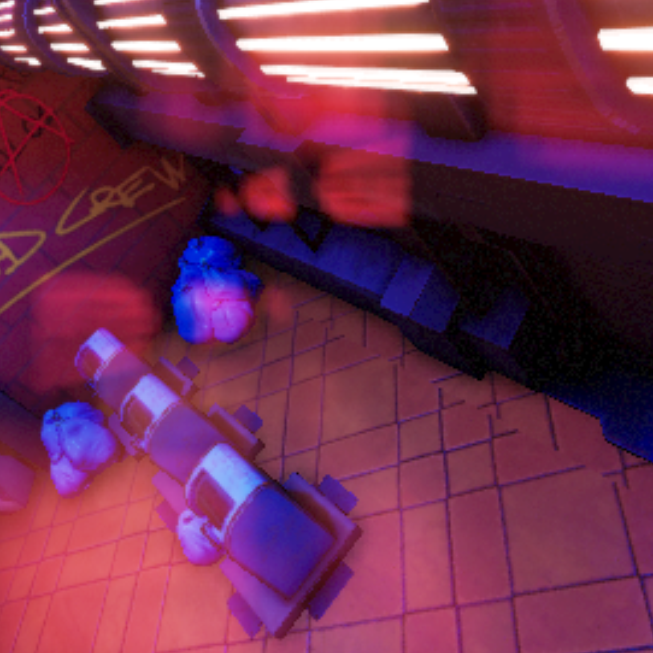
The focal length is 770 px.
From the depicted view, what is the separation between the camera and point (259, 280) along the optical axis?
391 inches

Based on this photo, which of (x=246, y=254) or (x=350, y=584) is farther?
(x=246, y=254)

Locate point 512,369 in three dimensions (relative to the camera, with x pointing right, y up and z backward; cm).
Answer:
(153, -33, -682)

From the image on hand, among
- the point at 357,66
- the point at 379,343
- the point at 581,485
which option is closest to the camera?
the point at 357,66

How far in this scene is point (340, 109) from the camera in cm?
533

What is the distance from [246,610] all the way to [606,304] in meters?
4.09

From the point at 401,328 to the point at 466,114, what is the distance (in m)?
3.67

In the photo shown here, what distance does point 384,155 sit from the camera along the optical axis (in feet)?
15.6

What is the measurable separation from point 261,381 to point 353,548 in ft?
8.46

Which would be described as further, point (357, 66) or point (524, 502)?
point (524, 502)

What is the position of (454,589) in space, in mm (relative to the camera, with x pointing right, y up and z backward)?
(928, -1958, -6265)

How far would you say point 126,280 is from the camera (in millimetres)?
10371

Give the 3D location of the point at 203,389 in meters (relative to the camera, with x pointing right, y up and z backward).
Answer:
(-1.56, -0.73, -9.53)

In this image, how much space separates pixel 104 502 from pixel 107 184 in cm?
400

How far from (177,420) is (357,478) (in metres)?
1.85

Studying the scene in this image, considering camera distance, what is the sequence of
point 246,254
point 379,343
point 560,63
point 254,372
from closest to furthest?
point 560,63 < point 379,343 < point 254,372 < point 246,254

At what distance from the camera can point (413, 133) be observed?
4693 millimetres

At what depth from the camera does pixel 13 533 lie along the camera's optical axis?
32.8ft

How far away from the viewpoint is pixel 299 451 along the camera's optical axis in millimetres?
8008

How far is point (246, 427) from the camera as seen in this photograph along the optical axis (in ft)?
28.4

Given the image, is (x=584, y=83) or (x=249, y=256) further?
(x=249, y=256)

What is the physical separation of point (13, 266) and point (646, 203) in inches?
317

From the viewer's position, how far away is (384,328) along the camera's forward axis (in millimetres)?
8373
